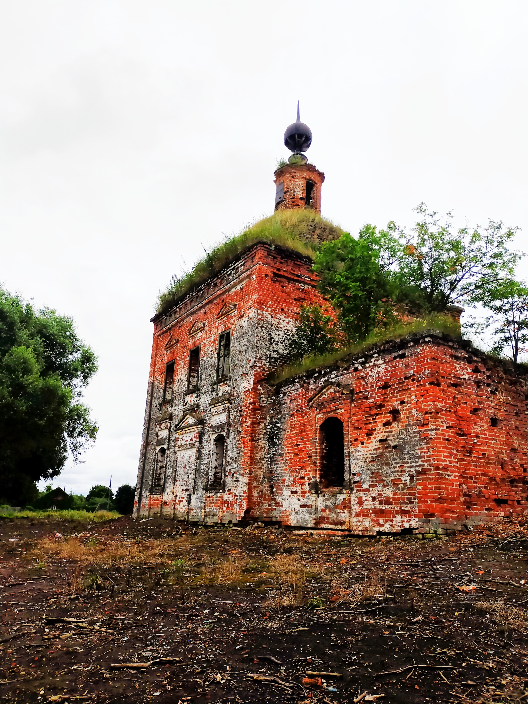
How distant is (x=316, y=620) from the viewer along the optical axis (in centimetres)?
448

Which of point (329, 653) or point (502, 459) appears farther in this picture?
point (502, 459)

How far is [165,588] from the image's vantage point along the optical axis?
608 centimetres

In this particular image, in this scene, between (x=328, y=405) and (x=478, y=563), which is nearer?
(x=478, y=563)

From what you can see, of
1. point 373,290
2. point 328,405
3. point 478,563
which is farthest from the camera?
point 373,290

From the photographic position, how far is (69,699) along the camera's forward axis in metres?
3.18

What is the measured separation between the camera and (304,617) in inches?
181

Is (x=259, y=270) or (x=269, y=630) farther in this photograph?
(x=259, y=270)

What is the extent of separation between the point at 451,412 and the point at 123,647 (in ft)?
20.5

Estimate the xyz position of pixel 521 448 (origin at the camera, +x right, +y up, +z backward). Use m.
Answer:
(5.01, -1.87, -9.12)

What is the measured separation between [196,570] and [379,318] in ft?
27.7

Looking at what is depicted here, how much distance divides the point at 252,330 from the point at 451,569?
29.2 ft

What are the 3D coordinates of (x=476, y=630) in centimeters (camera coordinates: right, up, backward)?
(179, -234, -393)

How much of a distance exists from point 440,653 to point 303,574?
294 cm

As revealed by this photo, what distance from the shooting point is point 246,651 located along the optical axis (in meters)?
3.87

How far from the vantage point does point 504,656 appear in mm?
3463

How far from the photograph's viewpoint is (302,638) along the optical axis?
407 cm

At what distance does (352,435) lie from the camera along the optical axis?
31.2 ft

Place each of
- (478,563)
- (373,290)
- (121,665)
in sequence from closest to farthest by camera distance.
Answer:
(121,665)
(478,563)
(373,290)

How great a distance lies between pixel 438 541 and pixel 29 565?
6.89 m

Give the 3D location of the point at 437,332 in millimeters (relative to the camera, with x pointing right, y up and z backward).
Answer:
(3132, 349, -8438)

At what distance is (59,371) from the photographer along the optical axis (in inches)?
1025

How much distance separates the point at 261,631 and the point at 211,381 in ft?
36.5
